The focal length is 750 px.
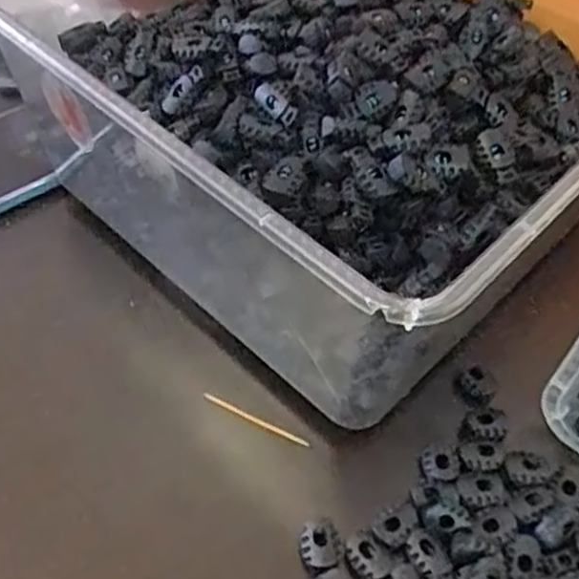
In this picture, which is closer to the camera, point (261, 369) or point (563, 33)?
point (261, 369)

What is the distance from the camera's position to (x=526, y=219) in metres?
0.282

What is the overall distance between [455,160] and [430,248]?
4.3 centimetres

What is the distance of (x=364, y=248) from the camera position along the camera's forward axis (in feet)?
1.132

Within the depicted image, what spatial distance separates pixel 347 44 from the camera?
0.367 m

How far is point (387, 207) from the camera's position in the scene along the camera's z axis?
335mm

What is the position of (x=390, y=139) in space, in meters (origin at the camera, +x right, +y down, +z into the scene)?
(0.046, -0.069, 0.339)

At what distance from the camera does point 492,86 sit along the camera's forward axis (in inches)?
15.07

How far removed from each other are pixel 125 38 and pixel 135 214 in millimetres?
104

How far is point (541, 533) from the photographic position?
0.351 meters

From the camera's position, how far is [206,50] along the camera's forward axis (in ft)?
1.239

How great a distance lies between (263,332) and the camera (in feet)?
1.235

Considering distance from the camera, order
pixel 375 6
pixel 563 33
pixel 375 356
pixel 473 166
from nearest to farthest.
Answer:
pixel 375 356, pixel 473 166, pixel 375 6, pixel 563 33

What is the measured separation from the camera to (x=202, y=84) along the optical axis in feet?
1.225

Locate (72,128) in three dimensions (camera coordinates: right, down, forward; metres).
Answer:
(-0.111, -0.083, 0.377)

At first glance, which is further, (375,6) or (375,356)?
(375,6)

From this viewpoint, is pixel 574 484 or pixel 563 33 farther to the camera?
pixel 563 33

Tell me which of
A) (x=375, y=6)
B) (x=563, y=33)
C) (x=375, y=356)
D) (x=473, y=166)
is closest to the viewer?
(x=375, y=356)

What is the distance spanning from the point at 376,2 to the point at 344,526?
0.268 m

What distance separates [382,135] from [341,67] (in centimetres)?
4.1

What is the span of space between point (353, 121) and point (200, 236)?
3.59 inches

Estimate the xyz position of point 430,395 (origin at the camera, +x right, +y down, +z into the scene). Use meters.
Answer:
(0.072, 0.054, 0.393)

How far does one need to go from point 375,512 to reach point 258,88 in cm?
20.7
